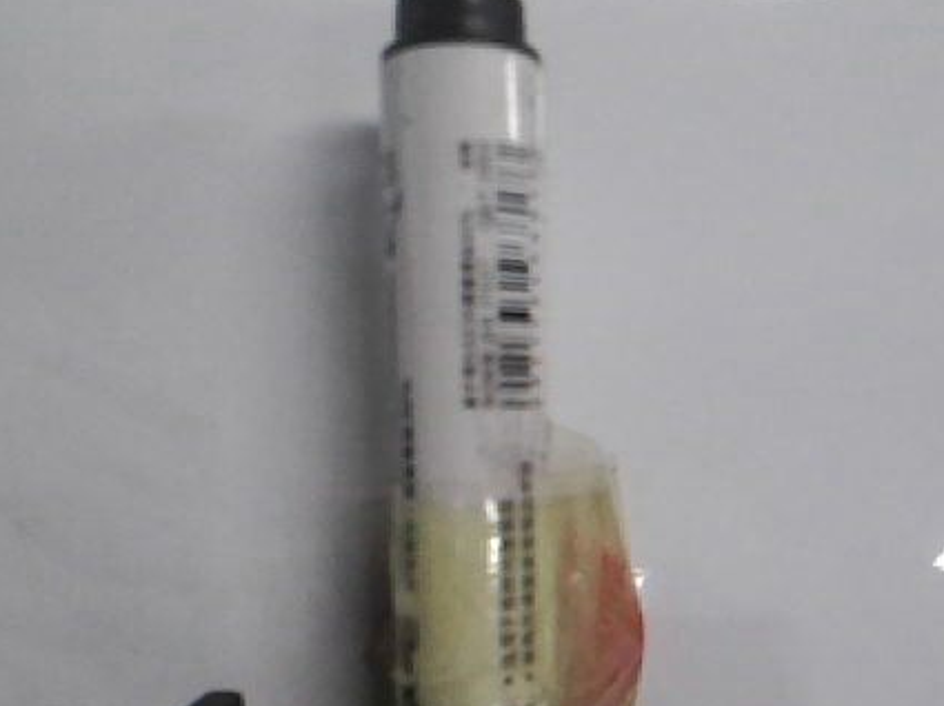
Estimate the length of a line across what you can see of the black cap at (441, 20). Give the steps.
Actual size ≈ 1.2 cm
Edge pixels: (396, 20), (523, 22)
Apparent size = sqrt((523 - 396)^2 + (22 - 20)^2) = 127 px
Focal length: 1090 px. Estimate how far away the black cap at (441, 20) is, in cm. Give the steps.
Distance from the camera = focal length * actual size / apparent size = 1090 * 1.2 / 127 = 10.3 cm
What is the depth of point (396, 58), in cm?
9.9
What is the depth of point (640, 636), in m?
0.118
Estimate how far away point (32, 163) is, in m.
0.097
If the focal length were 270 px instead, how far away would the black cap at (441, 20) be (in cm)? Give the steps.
Distance from the camera = focal length * actual size / apparent size = 270 * 1.2 / 127 = 2.6 cm
